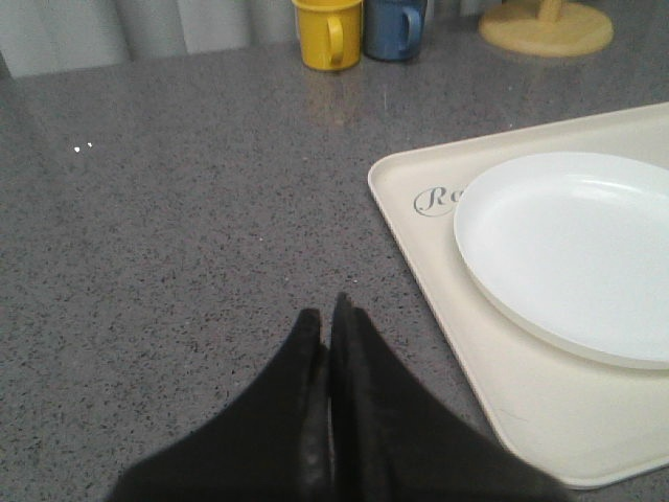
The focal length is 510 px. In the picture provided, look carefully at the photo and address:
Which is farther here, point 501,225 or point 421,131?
point 421,131

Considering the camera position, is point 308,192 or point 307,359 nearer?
point 307,359

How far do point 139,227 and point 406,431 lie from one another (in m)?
0.344

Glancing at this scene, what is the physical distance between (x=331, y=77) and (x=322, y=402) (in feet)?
1.658

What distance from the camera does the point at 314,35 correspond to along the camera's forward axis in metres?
0.540

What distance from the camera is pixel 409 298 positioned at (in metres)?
0.314

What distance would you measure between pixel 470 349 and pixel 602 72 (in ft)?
1.296

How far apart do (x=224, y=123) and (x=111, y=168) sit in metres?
0.110

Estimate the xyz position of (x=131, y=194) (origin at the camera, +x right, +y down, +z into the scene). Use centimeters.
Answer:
(-16.2, -2.7, 40.9)

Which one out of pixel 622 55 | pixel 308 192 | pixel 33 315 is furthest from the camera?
pixel 622 55

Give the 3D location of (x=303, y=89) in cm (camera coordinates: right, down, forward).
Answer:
(-3.3, -14.5, 53.8)

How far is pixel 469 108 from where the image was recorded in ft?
1.614

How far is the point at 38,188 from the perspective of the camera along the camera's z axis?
1.378 ft

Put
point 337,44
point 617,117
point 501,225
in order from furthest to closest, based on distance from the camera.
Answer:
point 337,44, point 617,117, point 501,225

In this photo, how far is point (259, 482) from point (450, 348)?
24.3cm

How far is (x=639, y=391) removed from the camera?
258 mm

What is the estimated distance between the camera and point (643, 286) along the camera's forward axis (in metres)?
0.308

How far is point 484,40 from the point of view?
611 mm

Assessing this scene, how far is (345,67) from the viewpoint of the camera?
56.6cm

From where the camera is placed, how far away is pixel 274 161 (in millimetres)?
436

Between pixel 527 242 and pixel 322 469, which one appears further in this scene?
pixel 527 242

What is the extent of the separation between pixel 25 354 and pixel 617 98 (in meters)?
0.523

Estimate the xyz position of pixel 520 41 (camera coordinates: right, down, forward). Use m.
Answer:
(0.207, -0.208, 0.578)
